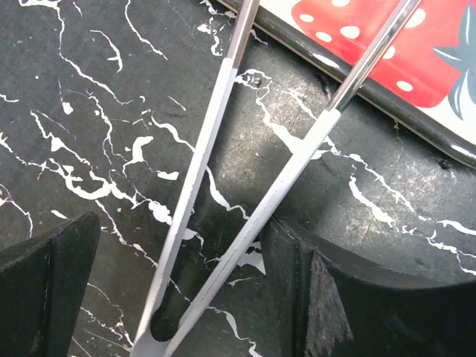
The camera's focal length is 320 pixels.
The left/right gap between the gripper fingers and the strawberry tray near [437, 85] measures 0.106 m to the right.
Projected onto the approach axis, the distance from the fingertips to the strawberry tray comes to 0.028 m.
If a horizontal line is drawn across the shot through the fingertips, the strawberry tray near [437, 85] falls above it.
